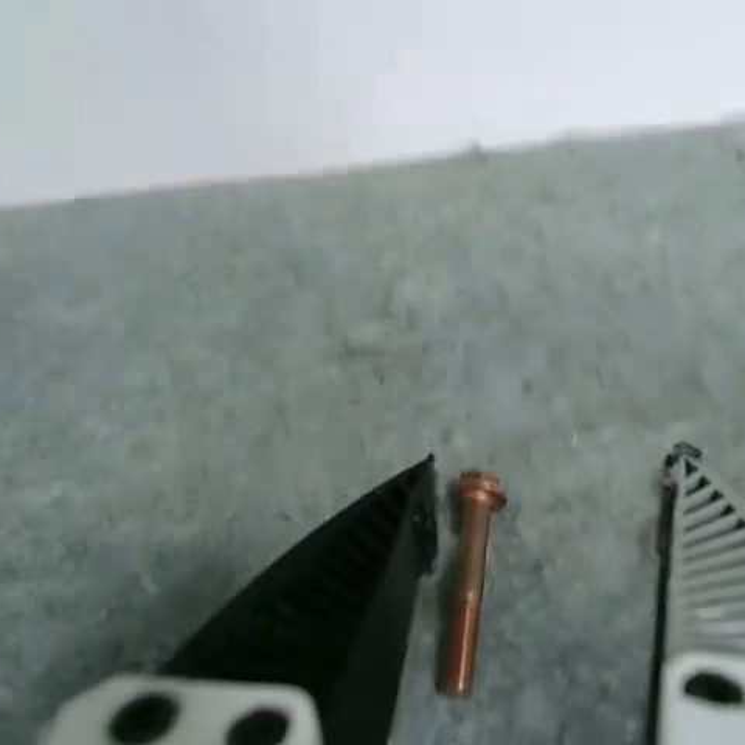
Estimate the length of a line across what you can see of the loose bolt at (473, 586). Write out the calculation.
Physical size ≈ 7.1 cm
Endpoints: (464, 697), (484, 472)
Apparent size = √((484 - 464)² + (697 - 472)²) = 226 px
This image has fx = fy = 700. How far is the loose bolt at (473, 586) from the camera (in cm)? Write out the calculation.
Distance = focal length × physical size / apparent size = 700 × 7.1 / 226 = 22.0 cm
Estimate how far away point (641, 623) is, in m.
0.21
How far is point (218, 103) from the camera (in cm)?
41.9
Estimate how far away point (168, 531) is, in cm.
26.0
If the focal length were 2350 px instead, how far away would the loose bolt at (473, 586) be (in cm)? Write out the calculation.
Distance = focal length × physical size / apparent size = 2350 × 7.1 / 226 = 73.8 cm
